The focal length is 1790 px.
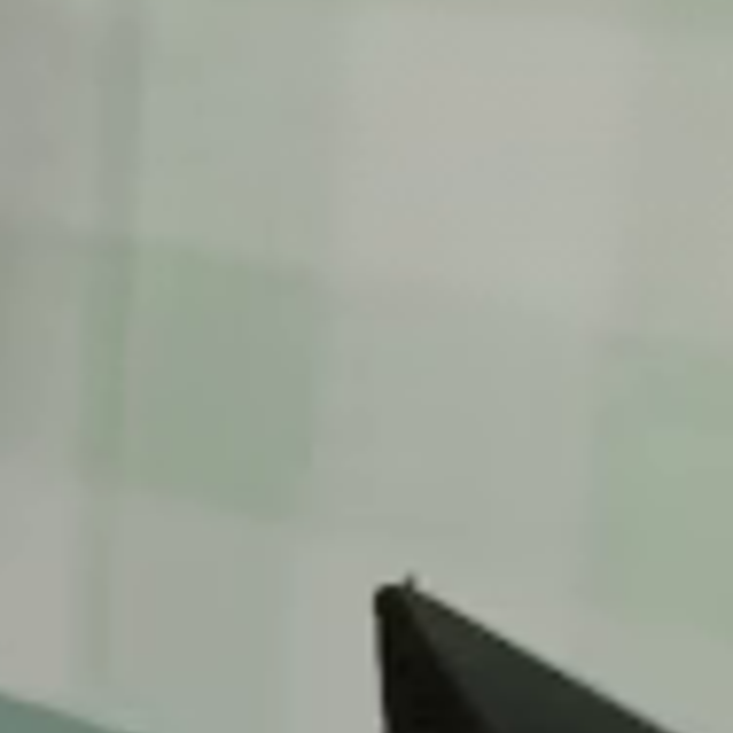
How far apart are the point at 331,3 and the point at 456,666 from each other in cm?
13.1

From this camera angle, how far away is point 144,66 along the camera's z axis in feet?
0.937

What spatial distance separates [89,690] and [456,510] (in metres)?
0.075

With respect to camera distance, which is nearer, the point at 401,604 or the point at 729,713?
the point at 401,604

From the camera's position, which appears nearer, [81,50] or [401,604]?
[401,604]

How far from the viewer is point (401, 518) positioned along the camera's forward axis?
28.5 cm

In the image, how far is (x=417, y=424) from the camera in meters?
0.282

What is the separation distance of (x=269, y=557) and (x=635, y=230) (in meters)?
0.079

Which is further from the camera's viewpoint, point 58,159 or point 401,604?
point 58,159

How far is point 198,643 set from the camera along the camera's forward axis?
0.985 ft

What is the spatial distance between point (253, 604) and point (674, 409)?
75mm

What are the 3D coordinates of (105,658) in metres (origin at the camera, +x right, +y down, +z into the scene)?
(-0.045, 0.050, 0.307)

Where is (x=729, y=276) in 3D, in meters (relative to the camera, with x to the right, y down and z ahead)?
(0.050, -0.013, 0.263)

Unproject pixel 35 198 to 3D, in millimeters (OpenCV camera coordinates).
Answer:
(-55, -28, 296)

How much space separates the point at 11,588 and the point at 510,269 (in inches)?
4.18

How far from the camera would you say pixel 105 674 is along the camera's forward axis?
1.009 feet

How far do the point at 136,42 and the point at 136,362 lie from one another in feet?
0.173

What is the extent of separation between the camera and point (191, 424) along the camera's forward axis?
29.4cm

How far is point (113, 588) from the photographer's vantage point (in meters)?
0.304

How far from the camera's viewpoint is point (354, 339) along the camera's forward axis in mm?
283

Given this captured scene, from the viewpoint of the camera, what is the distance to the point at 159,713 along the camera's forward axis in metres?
0.305
